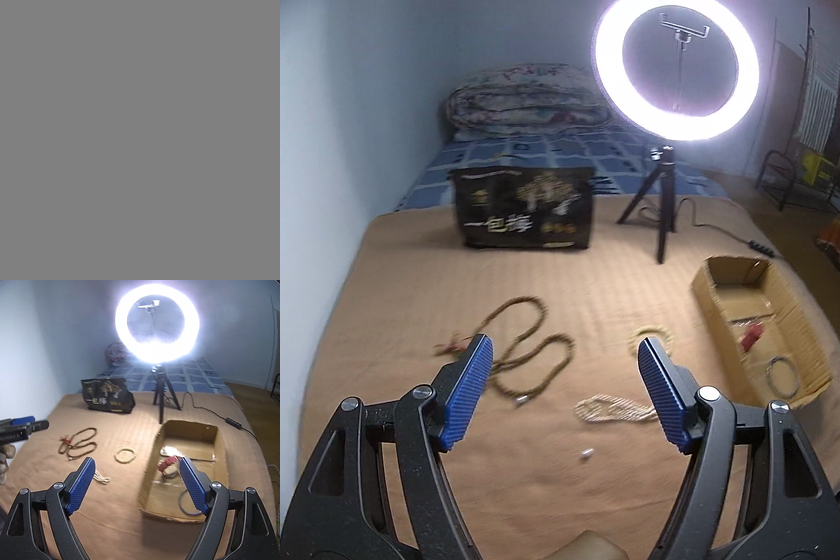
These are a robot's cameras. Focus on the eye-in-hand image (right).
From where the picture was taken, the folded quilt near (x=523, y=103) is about 0.891 meters away.
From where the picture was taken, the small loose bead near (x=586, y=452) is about 0.237 meters away.
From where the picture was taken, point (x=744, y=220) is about 0.582 meters away.
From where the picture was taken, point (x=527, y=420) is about 0.262 meters away.
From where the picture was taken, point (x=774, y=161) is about 1.498 meters away.
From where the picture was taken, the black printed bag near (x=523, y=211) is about 0.423 meters away.
